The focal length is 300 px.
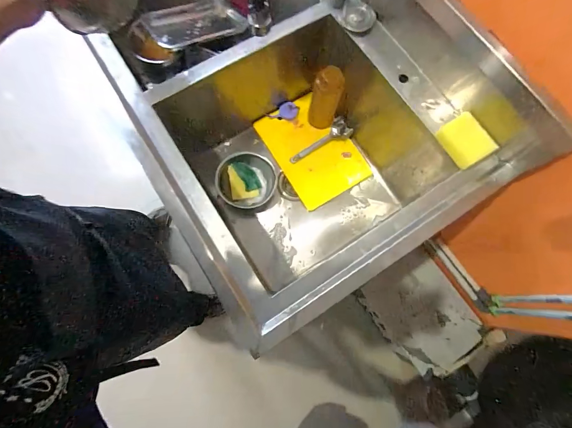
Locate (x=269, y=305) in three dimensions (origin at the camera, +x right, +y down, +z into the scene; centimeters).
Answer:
(-3.3, 18.1, 60.0)

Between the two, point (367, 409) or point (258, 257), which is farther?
point (367, 409)

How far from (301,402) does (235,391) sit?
30.9 cm

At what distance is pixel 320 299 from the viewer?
591mm

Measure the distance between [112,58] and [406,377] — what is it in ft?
5.113

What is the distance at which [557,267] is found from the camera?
2.485 feet

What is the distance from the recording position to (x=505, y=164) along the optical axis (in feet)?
2.212

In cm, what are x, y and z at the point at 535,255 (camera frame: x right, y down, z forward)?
(65.4, 11.0, 80.2)

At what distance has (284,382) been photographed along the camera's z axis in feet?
4.695

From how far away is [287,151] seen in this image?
0.999 metres

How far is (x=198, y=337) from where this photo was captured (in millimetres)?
1460

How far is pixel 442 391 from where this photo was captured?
1.340 m

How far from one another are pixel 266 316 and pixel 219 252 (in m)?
0.155

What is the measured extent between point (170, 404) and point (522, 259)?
1471 millimetres

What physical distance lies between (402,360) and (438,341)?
10.77 inches

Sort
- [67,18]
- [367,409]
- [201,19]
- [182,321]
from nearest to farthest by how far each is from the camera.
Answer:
1. [67,18]
2. [182,321]
3. [201,19]
4. [367,409]

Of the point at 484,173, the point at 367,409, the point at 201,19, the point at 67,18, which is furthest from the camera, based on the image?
the point at 367,409

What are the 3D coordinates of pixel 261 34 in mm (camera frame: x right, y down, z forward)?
(-58, -426, 719)

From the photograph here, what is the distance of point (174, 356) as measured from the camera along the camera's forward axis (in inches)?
56.86

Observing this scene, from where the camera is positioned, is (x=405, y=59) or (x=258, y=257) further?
(x=258, y=257)

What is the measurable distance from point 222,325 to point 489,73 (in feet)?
4.548

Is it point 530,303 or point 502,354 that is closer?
point 530,303

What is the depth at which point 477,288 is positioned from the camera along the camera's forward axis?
1.077m
